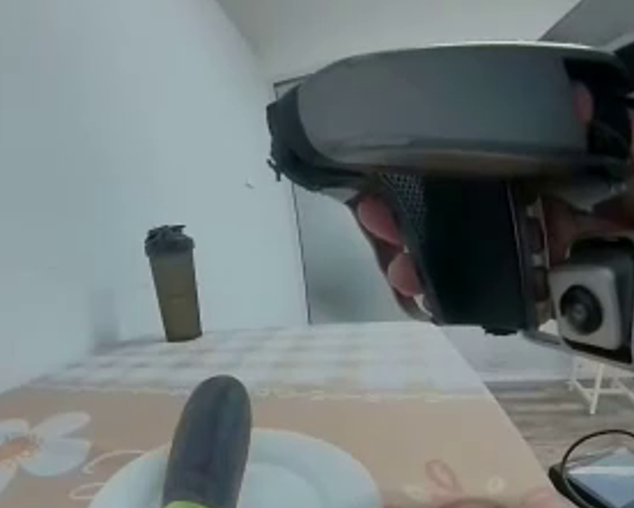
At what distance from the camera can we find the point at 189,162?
3.770 ft

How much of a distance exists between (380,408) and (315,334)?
12.09 inches

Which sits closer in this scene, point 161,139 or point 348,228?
point 161,139

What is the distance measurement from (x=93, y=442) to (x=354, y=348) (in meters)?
0.366

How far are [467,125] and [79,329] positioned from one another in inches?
27.04

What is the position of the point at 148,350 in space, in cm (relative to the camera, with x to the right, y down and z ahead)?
(-30.2, 16.5, 55.9)

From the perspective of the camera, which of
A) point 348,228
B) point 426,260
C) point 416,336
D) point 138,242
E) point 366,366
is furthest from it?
point 348,228

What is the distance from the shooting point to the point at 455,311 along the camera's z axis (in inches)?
5.52

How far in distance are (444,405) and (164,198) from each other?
0.905 metres

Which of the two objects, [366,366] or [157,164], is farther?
[157,164]

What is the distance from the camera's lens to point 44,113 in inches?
22.39

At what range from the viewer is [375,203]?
5.33 inches

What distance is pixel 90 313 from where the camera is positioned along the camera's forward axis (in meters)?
0.589

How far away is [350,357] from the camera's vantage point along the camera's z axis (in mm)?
446

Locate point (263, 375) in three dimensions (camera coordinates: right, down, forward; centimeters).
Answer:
(-5.9, 14.1, 38.7)

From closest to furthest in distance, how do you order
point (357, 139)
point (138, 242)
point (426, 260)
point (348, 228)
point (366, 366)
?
1. point (357, 139)
2. point (426, 260)
3. point (366, 366)
4. point (138, 242)
5. point (348, 228)

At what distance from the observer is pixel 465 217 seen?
0.420 feet

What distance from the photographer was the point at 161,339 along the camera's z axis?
63.9cm

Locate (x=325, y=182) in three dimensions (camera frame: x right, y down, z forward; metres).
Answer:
(0.003, -0.022, 0.113)

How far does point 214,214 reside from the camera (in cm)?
125.8

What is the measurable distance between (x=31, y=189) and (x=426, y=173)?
2.204 ft

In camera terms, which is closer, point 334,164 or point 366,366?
point 334,164

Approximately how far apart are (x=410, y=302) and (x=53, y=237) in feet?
2.122
